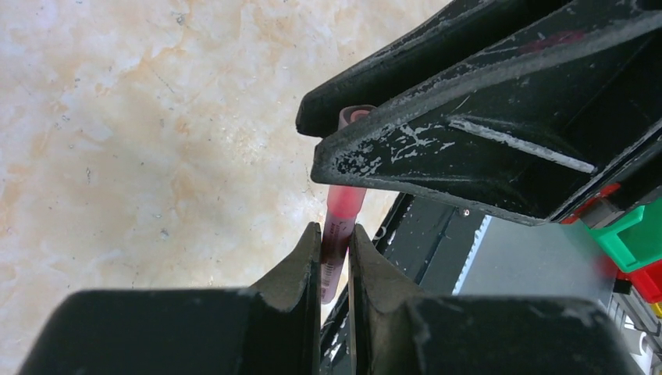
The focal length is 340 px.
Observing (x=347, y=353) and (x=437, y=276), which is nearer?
(x=347, y=353)

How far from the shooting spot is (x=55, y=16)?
0.745ft

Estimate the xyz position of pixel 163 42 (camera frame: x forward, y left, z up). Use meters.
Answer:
(0.262, 0.136, 0.114)

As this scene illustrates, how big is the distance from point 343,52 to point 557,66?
0.302m

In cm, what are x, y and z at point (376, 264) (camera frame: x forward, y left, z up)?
(9.7, -1.1, -2.2)

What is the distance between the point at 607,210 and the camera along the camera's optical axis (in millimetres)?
102

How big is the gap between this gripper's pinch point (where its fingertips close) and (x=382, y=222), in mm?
226

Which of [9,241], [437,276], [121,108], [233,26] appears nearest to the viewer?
[9,241]

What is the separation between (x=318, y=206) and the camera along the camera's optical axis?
32.6 cm

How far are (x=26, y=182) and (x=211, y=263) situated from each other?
0.130m

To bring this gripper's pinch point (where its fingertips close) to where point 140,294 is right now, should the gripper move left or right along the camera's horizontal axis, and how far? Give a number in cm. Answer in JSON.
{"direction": "left", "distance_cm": 2.0}

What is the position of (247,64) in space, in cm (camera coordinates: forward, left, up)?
(29.7, 7.8, 10.9)

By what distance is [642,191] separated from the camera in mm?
99

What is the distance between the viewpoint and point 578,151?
3.75 inches

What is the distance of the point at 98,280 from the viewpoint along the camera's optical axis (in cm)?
23.0

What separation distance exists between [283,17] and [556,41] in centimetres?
29.7

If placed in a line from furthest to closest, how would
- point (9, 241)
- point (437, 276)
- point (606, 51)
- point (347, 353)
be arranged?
point (437, 276), point (347, 353), point (9, 241), point (606, 51)

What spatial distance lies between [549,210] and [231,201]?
23.6 cm

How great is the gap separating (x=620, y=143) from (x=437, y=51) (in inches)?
2.10

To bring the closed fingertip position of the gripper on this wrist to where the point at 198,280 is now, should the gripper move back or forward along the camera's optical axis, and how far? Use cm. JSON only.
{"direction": "forward", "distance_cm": 11.5}

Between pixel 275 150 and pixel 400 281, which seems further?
pixel 275 150

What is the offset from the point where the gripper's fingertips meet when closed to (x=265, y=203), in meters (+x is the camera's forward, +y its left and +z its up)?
(0.149, 0.062, 0.005)

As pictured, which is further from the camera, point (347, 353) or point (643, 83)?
point (347, 353)

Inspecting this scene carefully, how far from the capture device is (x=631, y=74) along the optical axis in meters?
0.084

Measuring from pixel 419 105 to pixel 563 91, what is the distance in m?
0.041

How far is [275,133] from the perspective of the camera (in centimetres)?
30.8

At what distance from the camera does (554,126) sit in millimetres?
95
